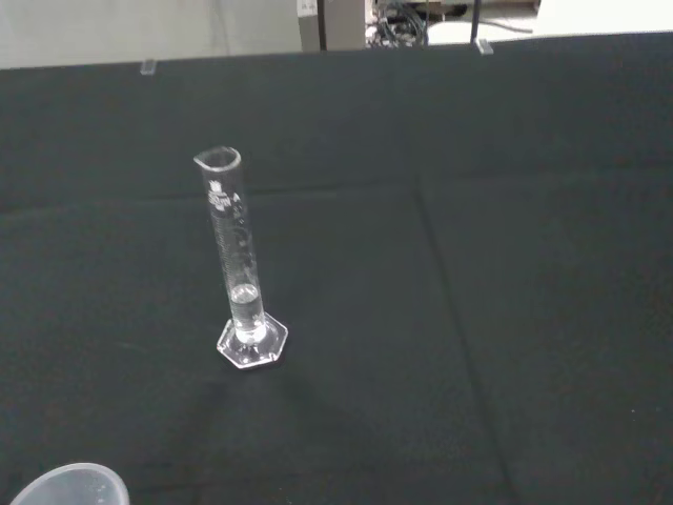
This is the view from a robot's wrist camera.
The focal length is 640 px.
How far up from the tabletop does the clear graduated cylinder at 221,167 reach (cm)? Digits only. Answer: 19.5
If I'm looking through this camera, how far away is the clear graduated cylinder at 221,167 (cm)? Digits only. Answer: 42.6
